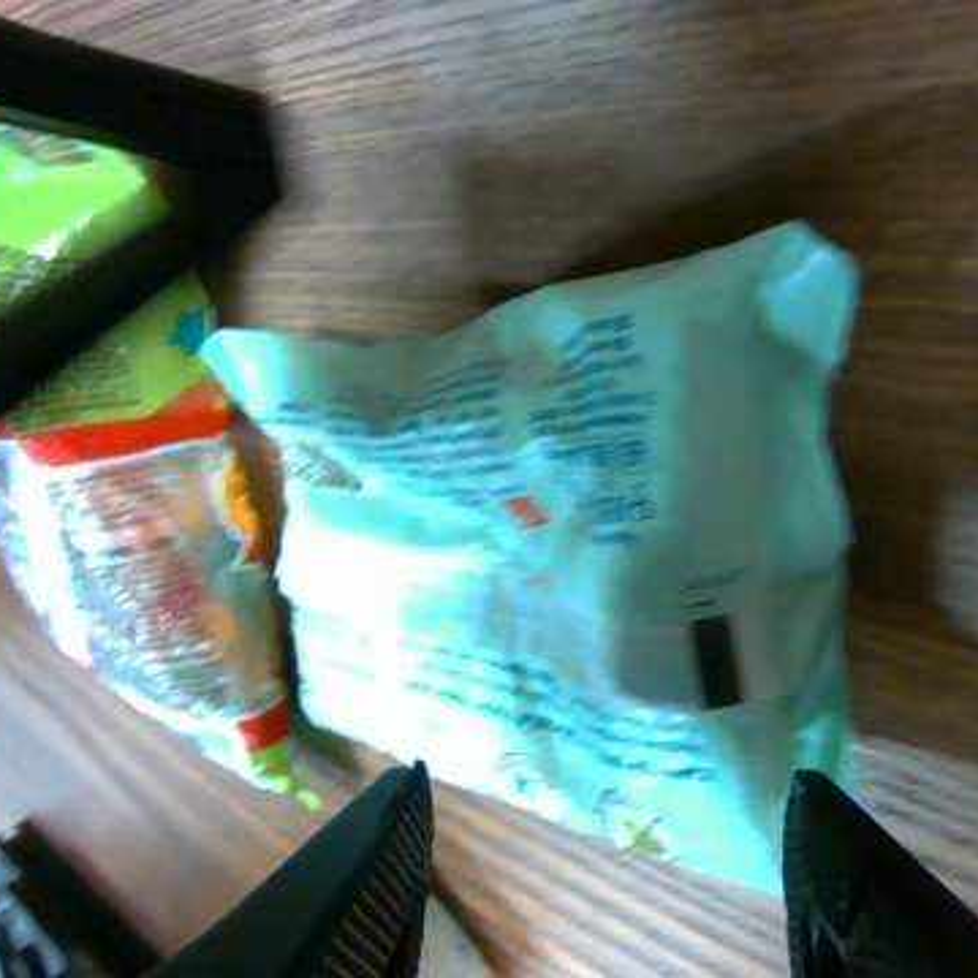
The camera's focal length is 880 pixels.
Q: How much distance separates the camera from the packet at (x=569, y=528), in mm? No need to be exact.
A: 105 mm
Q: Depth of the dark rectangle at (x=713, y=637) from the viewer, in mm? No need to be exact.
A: 97 mm
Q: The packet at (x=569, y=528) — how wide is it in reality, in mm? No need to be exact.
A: 71 mm
